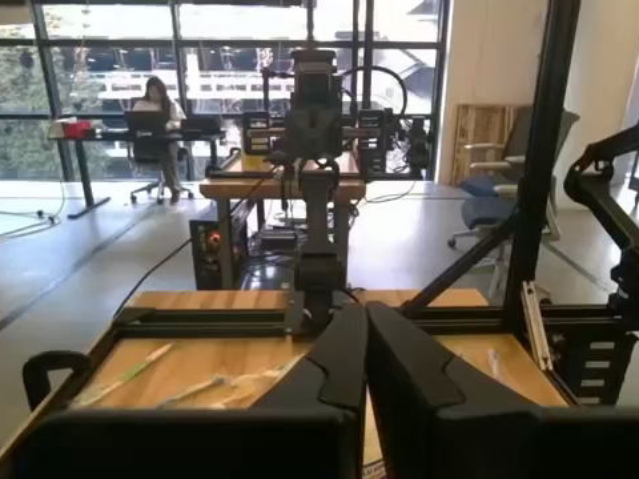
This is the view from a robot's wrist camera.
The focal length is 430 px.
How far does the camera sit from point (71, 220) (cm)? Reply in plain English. Looking through the camera, point (71, 220) is about 408.5 centimetres away.
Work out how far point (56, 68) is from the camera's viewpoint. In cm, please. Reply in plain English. Point (56, 68) has a depth from the camera of 428.6 centimetres.
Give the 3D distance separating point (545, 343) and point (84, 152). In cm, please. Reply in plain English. Point (84, 152) lies at a distance from point (545, 343) of about 436.7 centimetres.
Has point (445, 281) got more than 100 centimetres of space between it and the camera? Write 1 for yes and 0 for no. 0
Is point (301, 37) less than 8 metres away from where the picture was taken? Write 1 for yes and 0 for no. 1
